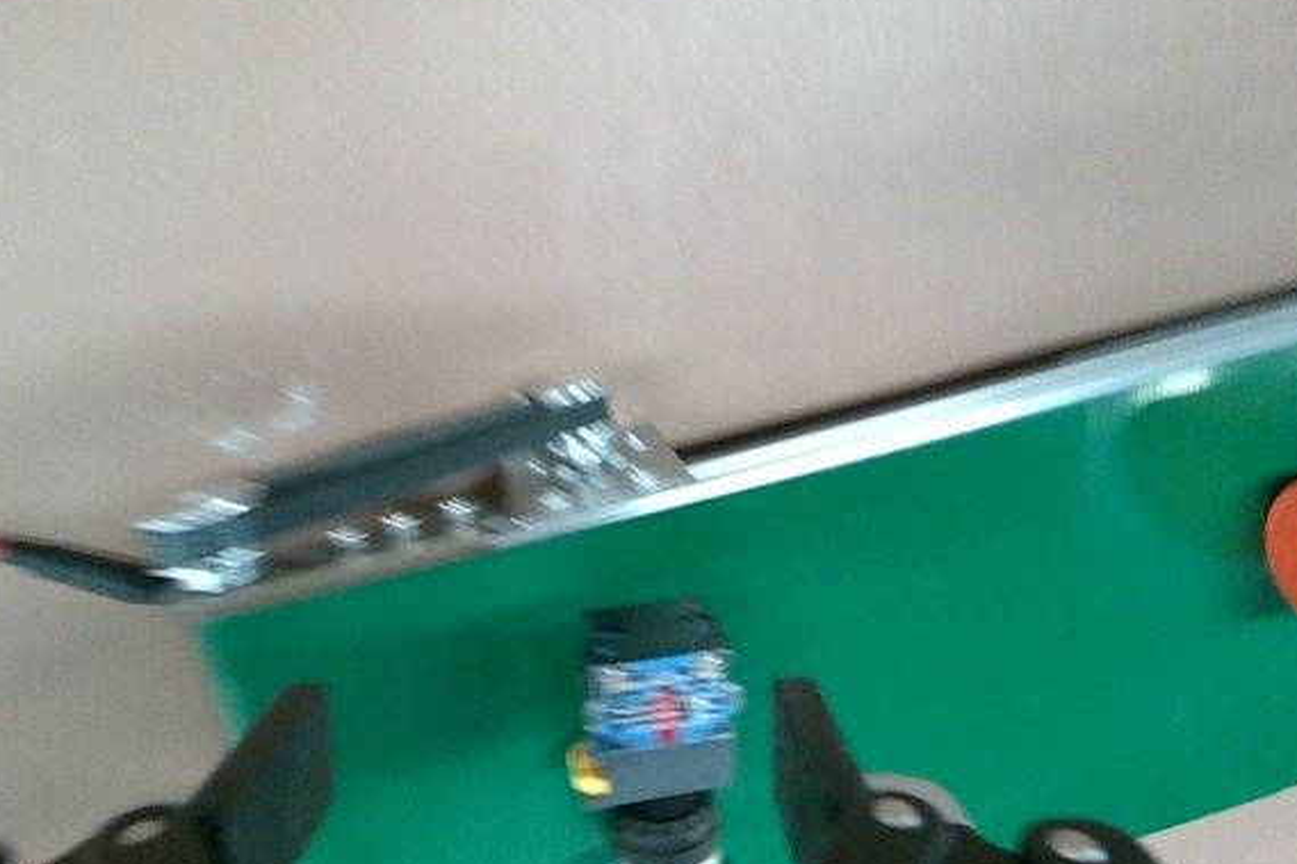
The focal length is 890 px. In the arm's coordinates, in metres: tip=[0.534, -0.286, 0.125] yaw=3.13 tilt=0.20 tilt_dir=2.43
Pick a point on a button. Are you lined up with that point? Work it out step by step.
Button: pixel (659, 698)
Spot straight below the gripper: (529, 563)
Offset right in the image ~ 0.028 m
Offset up in the image ~ -0.028 m
Image right, in the arm's axes = (cos(yaw), sin(yaw)) = (cos(3.13), sin(3.13)) = (-1.000, 0.012)
Image up, in the arm's axes = (-sin(yaw), cos(yaw)) = (-0.012, -1.000)
Move = offset right * image right + offset up * image up = 0.028 * (-1.000, 0.012) + (-0.028) * (-0.012, -1.000) = (-0.028, 0.028) m
New position = tip + move = (0.534, -0.286) + (-0.028, 0.028) = (0.506, -0.258) m
Length of the move = sqrt((-0.028)**2 + 0.028**2) = 0.040 m
Lined up (within 0.02 m)? 0.040 >= 0.02, so no
